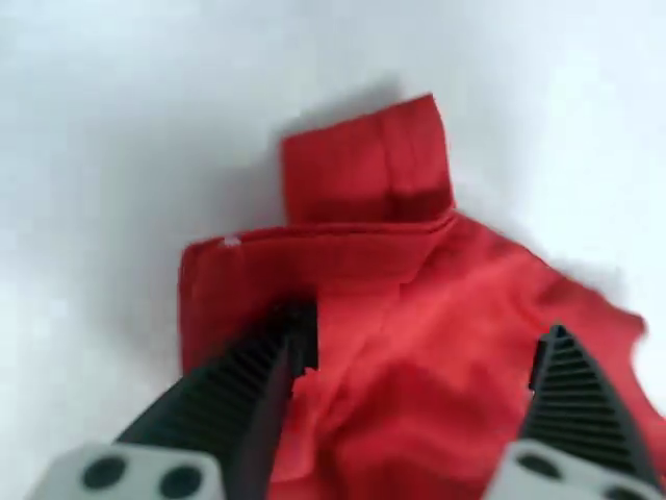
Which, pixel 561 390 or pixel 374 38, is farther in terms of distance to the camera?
pixel 374 38

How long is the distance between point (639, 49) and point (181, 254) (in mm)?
151

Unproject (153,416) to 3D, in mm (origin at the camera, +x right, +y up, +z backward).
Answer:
(-35, -30, -87)

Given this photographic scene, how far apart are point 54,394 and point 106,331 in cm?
2.7

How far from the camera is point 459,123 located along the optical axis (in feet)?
0.46

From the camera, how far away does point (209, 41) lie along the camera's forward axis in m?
0.13

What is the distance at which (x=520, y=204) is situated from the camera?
5.82 inches

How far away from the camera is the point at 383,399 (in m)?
0.15

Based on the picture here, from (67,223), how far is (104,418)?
6.3cm

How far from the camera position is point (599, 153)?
14.8 cm

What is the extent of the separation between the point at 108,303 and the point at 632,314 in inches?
6.70

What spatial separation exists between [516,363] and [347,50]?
0.11 metres

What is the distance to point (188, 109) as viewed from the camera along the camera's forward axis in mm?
130

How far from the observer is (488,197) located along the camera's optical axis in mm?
146

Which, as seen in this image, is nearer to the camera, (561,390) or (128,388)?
(561,390)

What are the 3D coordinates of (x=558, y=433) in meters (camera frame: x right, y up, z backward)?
(0.039, -0.033, -0.085)

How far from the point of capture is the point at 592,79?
5.58 inches

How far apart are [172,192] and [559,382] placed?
0.11 meters

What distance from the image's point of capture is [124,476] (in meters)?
0.07

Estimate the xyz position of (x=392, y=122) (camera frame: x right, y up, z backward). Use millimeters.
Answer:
(13, 34, -125)

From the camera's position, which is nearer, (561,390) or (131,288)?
(561,390)
